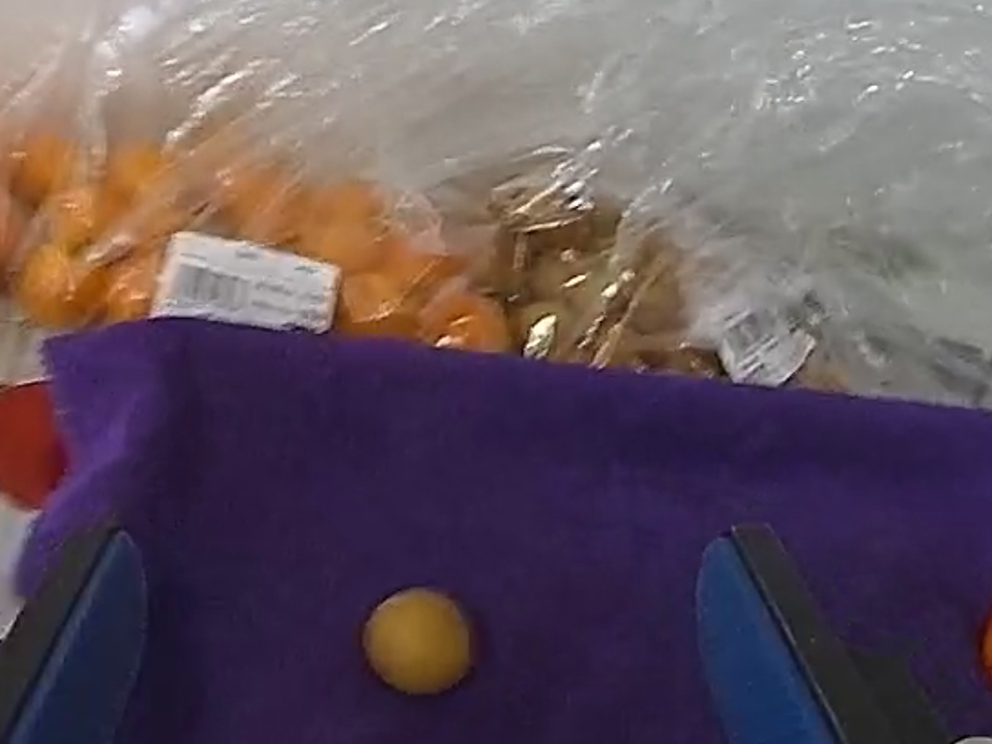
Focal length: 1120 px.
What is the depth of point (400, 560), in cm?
31.0
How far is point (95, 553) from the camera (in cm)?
10.2
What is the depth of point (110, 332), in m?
0.321
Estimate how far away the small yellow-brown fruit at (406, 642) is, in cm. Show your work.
Physical span ≈ 2.8 cm
Edges: (361, 642), (473, 642)
Span in pixels = 473 − 361 = 112 px
Depth = focal length × physical span ÷ span in pixels = 1120 × 2.8 ÷ 112 = 28.0 cm
